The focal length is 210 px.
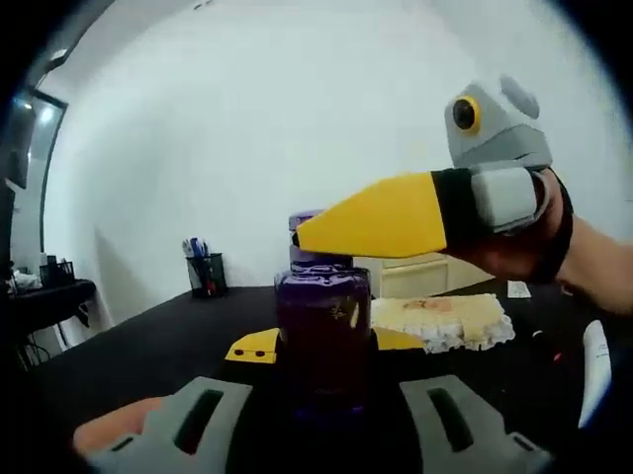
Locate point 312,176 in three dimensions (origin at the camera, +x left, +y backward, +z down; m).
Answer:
(0.020, -0.518, -0.154)

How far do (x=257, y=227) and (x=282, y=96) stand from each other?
1.289 feet

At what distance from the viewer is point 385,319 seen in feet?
0.71

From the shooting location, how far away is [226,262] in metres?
0.52

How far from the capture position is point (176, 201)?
507 millimetres

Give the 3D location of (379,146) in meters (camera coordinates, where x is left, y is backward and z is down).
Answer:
(-0.162, -0.520, -0.246)

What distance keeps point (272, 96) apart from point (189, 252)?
48.8 cm

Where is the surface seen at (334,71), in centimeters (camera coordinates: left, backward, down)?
(-4.7, -51.0, -52.2)

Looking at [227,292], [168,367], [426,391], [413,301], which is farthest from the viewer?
[227,292]

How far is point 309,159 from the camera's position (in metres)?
0.52

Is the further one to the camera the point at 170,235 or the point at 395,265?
the point at 170,235

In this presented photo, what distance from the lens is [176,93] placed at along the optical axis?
493 millimetres

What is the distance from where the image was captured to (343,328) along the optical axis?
0.07 metres

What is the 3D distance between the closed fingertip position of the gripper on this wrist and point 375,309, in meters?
0.16

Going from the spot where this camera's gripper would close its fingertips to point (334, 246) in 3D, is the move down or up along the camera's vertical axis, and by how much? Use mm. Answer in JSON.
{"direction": "up", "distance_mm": 48}

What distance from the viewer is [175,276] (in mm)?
512

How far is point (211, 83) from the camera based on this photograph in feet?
1.63

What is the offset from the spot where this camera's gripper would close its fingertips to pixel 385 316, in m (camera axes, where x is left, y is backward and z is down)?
(-0.079, -0.101, 0.044)

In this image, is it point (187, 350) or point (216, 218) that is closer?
point (187, 350)

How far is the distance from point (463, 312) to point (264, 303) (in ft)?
1.10

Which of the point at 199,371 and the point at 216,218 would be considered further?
the point at 216,218

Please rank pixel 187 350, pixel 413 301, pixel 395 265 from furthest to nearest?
1. pixel 395 265
2. pixel 413 301
3. pixel 187 350

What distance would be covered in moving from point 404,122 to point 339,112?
0.19 m

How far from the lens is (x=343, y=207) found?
6.1cm

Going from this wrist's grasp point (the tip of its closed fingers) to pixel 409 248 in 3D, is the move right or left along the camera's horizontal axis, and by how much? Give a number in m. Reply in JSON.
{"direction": "right", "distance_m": 0.029}

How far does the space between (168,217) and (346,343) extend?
64.1 cm

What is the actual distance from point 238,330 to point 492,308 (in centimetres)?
33.5
